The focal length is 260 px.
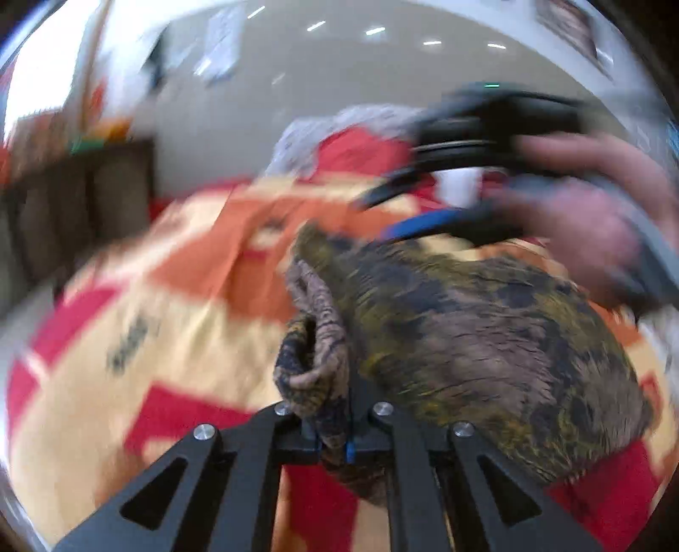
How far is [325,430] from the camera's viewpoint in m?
0.070

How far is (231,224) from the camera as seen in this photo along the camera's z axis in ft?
1.037

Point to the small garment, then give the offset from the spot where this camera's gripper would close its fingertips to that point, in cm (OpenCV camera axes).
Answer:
(488, 353), offset (13.4, 1.9, 5.3)

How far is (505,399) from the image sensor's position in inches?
5.94

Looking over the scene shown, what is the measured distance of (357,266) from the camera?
0.262m

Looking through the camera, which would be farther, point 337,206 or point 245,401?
point 337,206

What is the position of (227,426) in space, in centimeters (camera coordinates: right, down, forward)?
(-6.0, 8.1, 12.9)

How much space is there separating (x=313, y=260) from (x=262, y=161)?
1245 millimetres

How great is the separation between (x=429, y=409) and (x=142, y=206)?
1.895 metres

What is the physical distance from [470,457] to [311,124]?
43.84 inches

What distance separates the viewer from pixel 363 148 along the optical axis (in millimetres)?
767

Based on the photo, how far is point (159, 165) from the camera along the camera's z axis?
1.286 m

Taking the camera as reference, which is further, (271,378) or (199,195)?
(199,195)

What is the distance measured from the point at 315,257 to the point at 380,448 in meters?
0.211

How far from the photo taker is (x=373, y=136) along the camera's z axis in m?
0.798

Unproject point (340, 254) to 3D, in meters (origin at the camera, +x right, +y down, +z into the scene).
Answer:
(0.012, -0.036, 0.276)

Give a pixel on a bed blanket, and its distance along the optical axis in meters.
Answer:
[140,323], 0.167 meters

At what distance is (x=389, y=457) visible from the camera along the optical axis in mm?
62

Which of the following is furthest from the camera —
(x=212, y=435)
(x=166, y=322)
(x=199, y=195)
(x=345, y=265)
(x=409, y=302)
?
(x=199, y=195)
